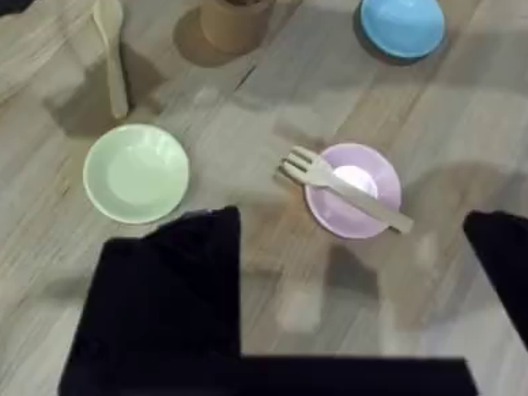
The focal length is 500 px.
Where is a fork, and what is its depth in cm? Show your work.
Pixel: (305, 166)
Edges: (286, 157), (411, 219)
Apparent span = sqrt((411 - 286)**2 + (219 - 157)**2) = 140 px
True span ~ 11.0 cm
Depth = focal length * true span / apparent span = 500 * 11.0 / 140 = 39.3 cm
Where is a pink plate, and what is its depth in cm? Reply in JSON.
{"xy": [362, 168], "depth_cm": 40.7}
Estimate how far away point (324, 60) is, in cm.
43.9
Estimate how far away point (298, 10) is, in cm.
44.9
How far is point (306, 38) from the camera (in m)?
0.44
